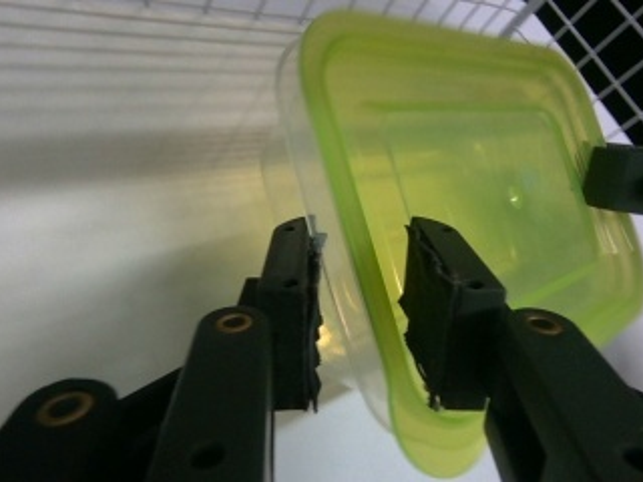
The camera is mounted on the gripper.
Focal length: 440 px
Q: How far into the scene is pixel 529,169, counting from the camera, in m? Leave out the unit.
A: 0.190
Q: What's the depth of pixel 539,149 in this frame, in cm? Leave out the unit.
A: 19.3
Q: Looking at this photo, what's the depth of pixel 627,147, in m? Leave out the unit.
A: 0.177
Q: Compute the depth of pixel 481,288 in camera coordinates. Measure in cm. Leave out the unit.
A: 7.6
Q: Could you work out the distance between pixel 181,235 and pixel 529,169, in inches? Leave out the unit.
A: 5.8
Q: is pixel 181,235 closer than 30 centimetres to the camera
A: yes
